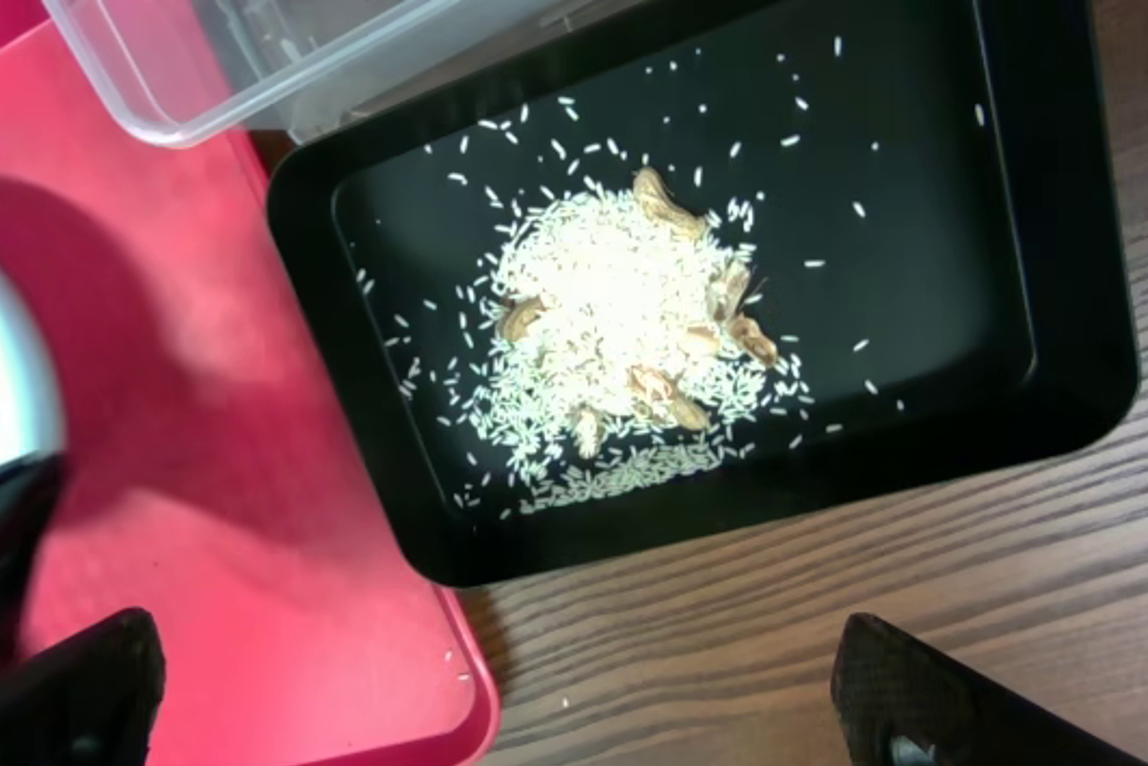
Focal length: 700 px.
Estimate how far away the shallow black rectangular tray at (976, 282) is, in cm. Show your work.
Actual size ~ 27.3 cm
Opposite edges: (321, 350), (1109, 170)
Size in the image = sqrt((1109 - 321)**2 + (350 - 170)**2) = 808 px
Depth = focal length * actual size / size in the image = 700 * 27.3 / 808 = 23.7 cm
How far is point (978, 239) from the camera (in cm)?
25.5
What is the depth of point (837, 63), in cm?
24.7
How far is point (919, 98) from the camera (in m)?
0.246
